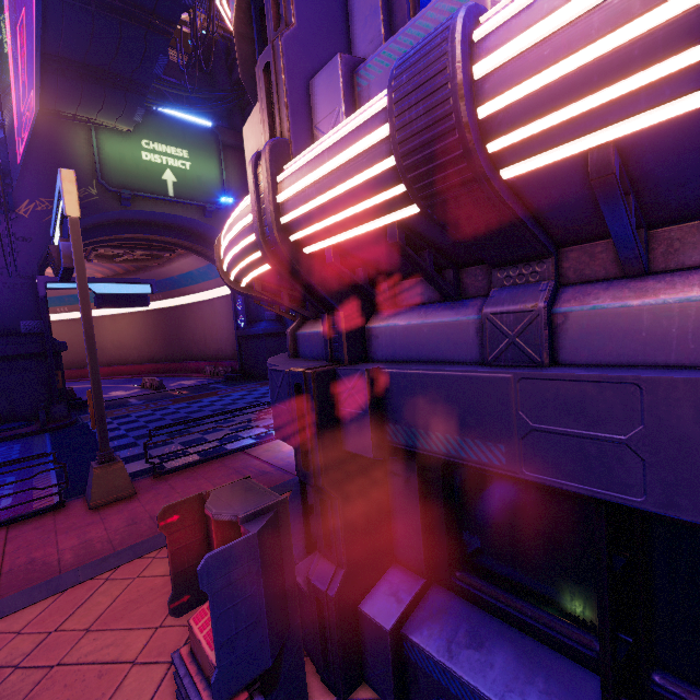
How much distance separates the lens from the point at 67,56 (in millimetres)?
14617

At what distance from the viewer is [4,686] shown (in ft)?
11.8

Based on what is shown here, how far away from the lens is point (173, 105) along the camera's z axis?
22391mm

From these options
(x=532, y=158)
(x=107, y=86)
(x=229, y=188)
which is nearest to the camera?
(x=532, y=158)

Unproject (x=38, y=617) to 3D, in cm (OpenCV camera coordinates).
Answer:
(-399, 343, 449)

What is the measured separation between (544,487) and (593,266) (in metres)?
1.57

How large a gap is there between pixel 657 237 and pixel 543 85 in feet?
3.72

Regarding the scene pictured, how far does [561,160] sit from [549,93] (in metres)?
0.29

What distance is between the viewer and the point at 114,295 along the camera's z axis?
63.9ft

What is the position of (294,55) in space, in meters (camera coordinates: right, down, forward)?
(-0.45, -2.42, 2.87)

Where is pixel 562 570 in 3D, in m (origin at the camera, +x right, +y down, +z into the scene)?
(1.63, 1.69, 2.69)

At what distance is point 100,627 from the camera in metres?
4.24

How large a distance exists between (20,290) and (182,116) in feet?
48.0

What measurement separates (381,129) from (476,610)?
3777 mm

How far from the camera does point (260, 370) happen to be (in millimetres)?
28375

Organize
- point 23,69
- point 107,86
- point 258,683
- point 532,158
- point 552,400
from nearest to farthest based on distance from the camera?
point 532,158 → point 552,400 → point 258,683 → point 23,69 → point 107,86

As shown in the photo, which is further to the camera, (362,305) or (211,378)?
(211,378)

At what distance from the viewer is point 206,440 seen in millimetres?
12484

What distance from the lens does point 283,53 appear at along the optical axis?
9.20 feet

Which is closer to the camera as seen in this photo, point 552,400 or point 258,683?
point 552,400

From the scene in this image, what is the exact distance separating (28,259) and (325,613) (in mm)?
24103

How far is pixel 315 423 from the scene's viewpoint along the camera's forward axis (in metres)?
2.99
